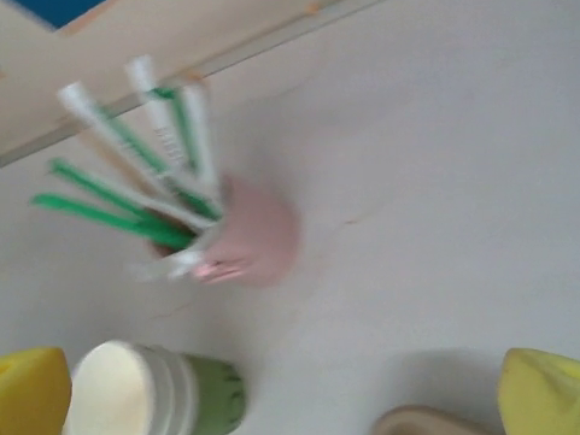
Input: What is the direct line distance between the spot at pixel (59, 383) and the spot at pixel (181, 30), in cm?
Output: 54.7 cm
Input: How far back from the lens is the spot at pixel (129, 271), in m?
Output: 0.564 m
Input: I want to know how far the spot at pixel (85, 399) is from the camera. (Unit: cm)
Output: 34.5 cm
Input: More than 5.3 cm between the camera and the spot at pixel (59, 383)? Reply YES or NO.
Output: YES
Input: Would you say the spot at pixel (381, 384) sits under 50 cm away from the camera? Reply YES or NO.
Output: YES
